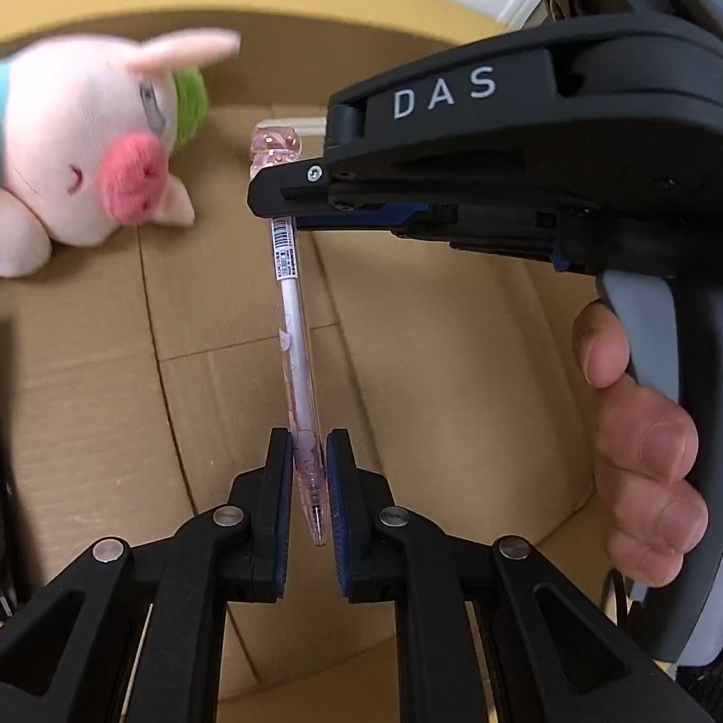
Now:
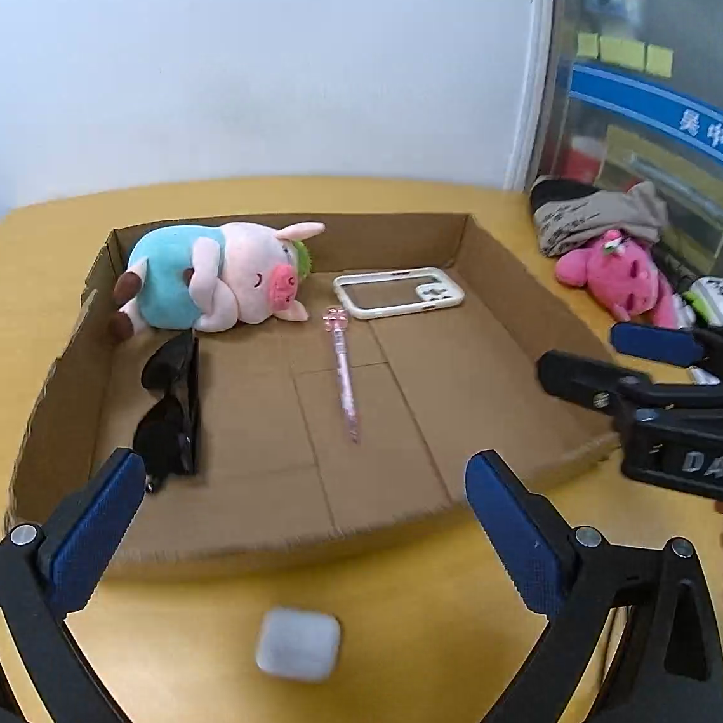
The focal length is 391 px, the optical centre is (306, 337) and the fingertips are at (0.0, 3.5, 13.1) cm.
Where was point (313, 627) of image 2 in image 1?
out of view
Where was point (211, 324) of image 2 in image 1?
[5, 268]
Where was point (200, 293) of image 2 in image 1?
out of view
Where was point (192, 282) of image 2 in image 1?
out of view
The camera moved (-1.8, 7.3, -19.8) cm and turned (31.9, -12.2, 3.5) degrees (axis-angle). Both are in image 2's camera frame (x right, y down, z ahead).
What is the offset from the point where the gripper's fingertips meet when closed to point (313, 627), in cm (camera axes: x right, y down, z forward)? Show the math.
Same point in image 1: out of view, so can't triangulate
Estimated depth ≈ 17.2 cm
Right of the camera ≈ 0.4 cm
Down from the camera ≈ 16.0 cm
Offset = (right, down, depth) − fingertips = (0.4, 16.0, 17.2) − (0.0, 3.5, 13.1) = (0.4, 12.5, 4.1) cm
Between the fingers? no
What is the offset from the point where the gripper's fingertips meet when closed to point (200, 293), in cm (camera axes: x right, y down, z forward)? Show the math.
Same point in image 1: out of view, so can't triangulate
Estimated depth ≈ 33.0 cm
Right of the camera ≈ -9.2 cm
Down from the camera ≈ -3.8 cm
Offset = (right, down, depth) − fingertips = (-9.2, -3.8, 33.0) − (0.0, 3.5, 13.1) = (-9.2, -7.3, 19.9) cm
Between the fingers? no
